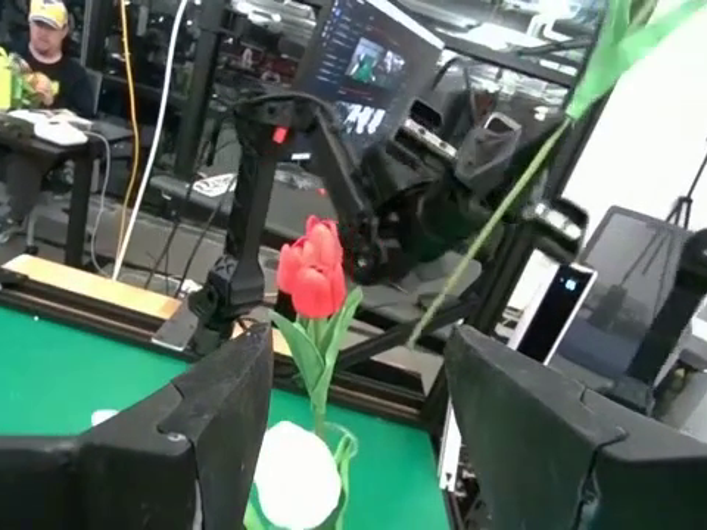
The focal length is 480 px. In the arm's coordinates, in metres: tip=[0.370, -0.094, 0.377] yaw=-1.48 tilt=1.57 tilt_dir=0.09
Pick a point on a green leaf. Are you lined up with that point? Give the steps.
Green leaf: pixel (308, 359)
Going straight down, the gripper lands: below the image
Error right in the image ≈ 0.034 m
Error up in the image ≈ 0.244 m
Image right, in the arm's axes = (cos(yaw), sin(yaw)) = (cos(-1.48), sin(-1.48)) = (0.091, -0.996)
Image up, in the arm's axes = (-sin(yaw), cos(yaw)) = (0.996, 0.091)
Move = error right · image right + error up · image up = 0.034 · (0.091, -0.996) + 0.244 · (0.996, 0.091) = (0.246, -0.012) m
Goal = tip + move = (0.370, -0.094) + (0.246, -0.012) = (0.616, -0.106) m
Distance to move = √(0.246² + (-0.012)²) = 0.246 m
Lined up (within 0.02 m)? 0.246 ≥ 0.02, so no
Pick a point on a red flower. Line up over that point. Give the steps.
Red flower: pixel (311, 280)
Going straight down, the gripper lands: below the image
Error right in the image ≈ 0.012 m
Error up in the image ≈ 0.224 m
Image right, in the arm's axes = (cos(yaw), sin(yaw)) = (cos(-1.48), sin(-1.48)) = (0.091, -0.996)
Image up, in the arm's axes = (-sin(yaw), cos(yaw)) = (0.996, 0.091)
Move = error right · image right + error up · image up = 0.012 · (0.091, -0.996) + 0.224 · (0.996, 0.091) = (0.224, 0.008) m
Goal = tip + move = (0.370, -0.094) + (0.224, 0.008) = (0.594, -0.086) m
Distance to move = √(0.224² + 0.008²) = 0.224 m
Lined up already (within 0.02 m)? 0.224 ≥ 0.02, so no
